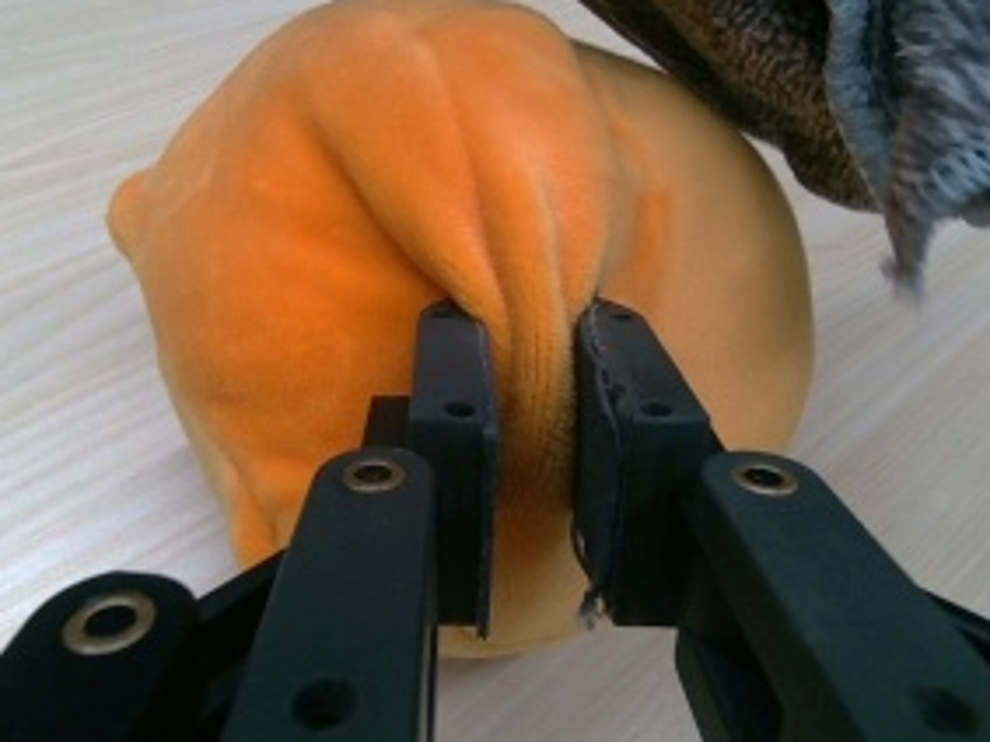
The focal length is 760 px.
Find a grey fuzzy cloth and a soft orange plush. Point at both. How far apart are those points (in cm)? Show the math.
Grey fuzzy cloth: pixel (970, 85), depth ≈ 11.6 cm
Soft orange plush: pixel (428, 155), depth ≈ 9.1 cm
Difference in the image plane ≈ 8.4 cm
Depth difference = 11.6 - 9.1 = 2.5 cm
Total distance = √(difference in the image plane² + depth difference²) = √(8.4² + 2.5²) = 8.8 cm
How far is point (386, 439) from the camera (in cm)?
8.6
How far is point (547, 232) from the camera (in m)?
0.090
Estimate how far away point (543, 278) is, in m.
0.091
